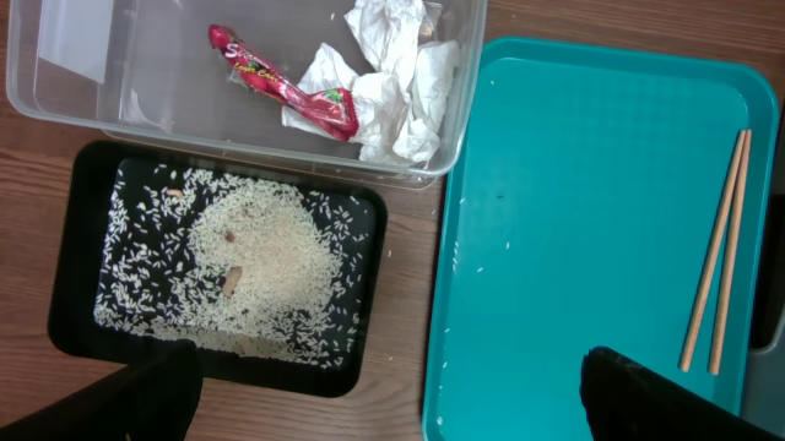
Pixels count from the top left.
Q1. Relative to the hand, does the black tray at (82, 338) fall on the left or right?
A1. Left

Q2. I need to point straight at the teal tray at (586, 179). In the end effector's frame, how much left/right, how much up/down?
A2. 187 mm right and 60 mm down

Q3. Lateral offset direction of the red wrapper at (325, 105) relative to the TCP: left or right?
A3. Left

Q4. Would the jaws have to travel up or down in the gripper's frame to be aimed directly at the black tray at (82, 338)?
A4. Down

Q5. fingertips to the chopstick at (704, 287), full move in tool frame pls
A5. 304 mm right, 155 mm down and 248 mm forward

